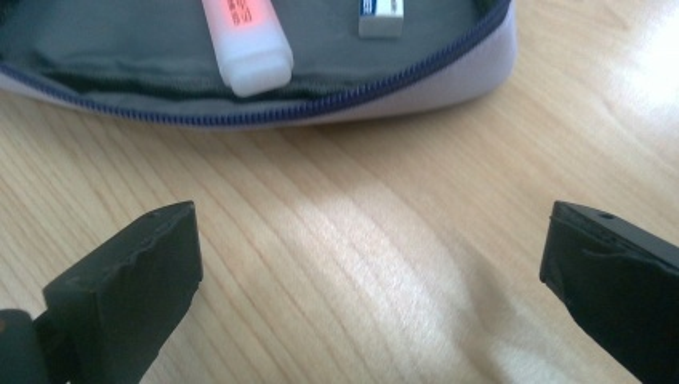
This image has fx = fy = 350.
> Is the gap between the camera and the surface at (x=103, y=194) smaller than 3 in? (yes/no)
No
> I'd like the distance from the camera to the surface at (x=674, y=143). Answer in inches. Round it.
5 in.
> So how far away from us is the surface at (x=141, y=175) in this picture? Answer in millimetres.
I'd say 126 mm.
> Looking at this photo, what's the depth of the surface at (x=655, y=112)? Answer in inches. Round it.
The surface at (x=655, y=112) sits about 6 in away.
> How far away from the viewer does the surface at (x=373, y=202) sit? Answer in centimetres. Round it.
Somewhere near 12 cm.
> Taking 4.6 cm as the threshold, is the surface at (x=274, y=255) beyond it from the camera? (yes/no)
Yes
